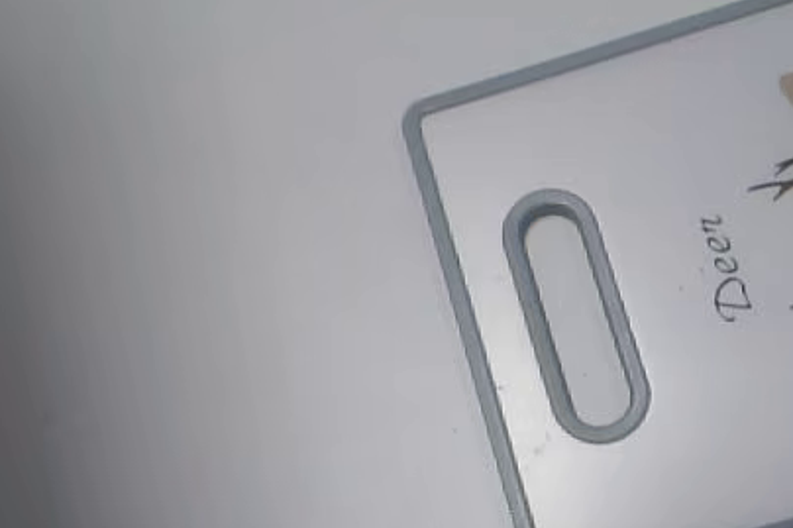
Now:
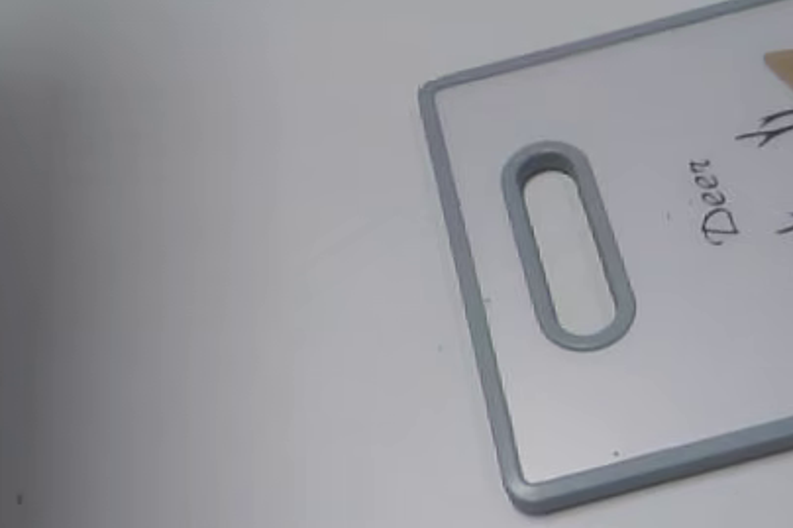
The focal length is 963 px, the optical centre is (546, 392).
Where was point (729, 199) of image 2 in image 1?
[741, 266]
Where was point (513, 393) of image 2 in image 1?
[532, 490]
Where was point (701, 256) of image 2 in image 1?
[714, 334]
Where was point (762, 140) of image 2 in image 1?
[776, 192]
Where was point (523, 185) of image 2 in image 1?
[524, 235]
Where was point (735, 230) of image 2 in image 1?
[747, 304]
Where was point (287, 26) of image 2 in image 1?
[245, 11]
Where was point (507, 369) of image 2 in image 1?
[525, 463]
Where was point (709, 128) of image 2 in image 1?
[721, 174]
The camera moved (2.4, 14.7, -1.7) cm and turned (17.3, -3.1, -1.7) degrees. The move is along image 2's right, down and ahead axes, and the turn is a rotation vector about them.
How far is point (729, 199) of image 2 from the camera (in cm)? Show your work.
Same point in image 1: (741, 266)
Lens distortion: small
Corrected for the turn = (741, 266) rotated by (-17.3, 3.1, 1.7) degrees = (797, 566)
Shift in y = 566 − 199 = 367 px
Pixels from centre = 566 − 392 = 174 px
Depth = (focal length × move down − pixels from centre × move ahead) / shift = (963 × 14.7 − 174 × (-1.7)) / 367 = (14156.1 − (-295.8)) / 367 = 14451.9 / 367 = 39.4 cm
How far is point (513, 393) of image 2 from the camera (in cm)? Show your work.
Same point in image 1: (532, 490)
Lens distortion: small
Corrected for the turn = (532, 490) rotated by (-17.3, 3.1, 1.7) degrees = (578, 803)
Shift in y = 803 − 393 = 410 px
Pixels from centre = 803 − 392 = 411 px
Depth = (focal length × move down − pixels from centre × move ahead) / shift = (963 × 14.7 − 411 × (-1.7)) / 410 = (14156.1 − (-698.7)) / 410 = 14854.8 / 410 = 36.2 cm
